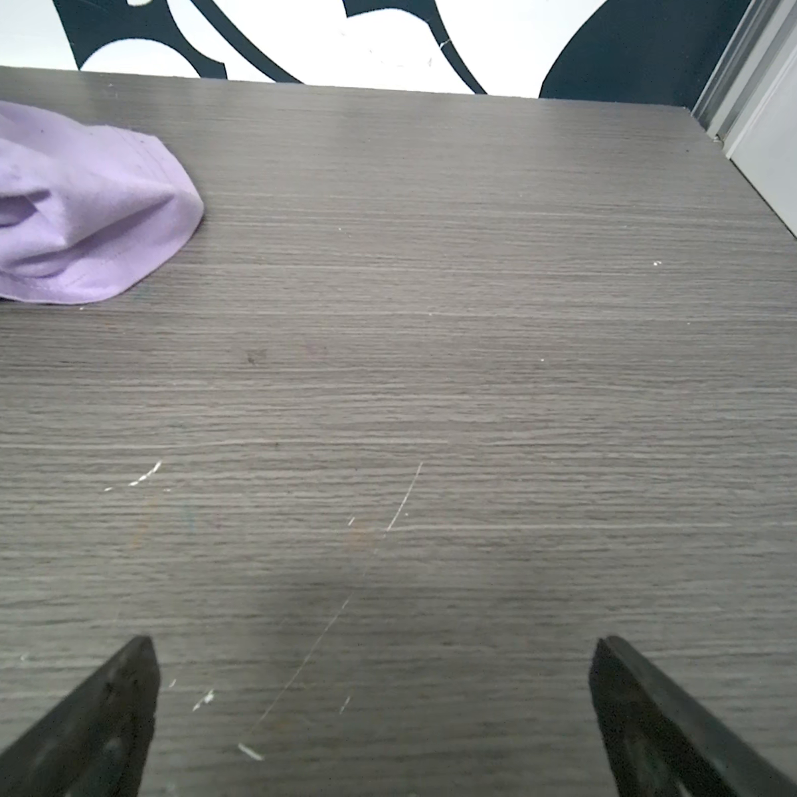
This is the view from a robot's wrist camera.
Does aligning the hand with the cloth located at (42, 208) involve moving right?
1. No 2. Yes
=> 1
Suppose you drive the end effector forward by 30 cm. Would you still come up short of the cloth located at (42, 208)?
1. No 2. Yes
=> 1
up/down in my cam frame to face the cloth located at (42, 208)
1. up 2. down
=> 1
